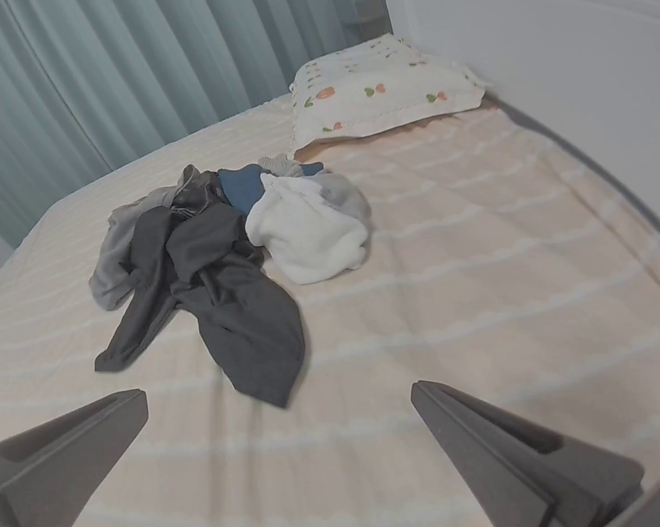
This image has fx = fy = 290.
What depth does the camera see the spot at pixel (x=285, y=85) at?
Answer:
About 130.3 centimetres.
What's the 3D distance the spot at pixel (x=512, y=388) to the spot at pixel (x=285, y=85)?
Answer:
Looks like 151.2 centimetres.
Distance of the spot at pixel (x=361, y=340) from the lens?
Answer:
The camera is 30.4 centimetres from the spot at pixel (x=361, y=340).
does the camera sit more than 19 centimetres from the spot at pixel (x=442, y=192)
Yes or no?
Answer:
yes
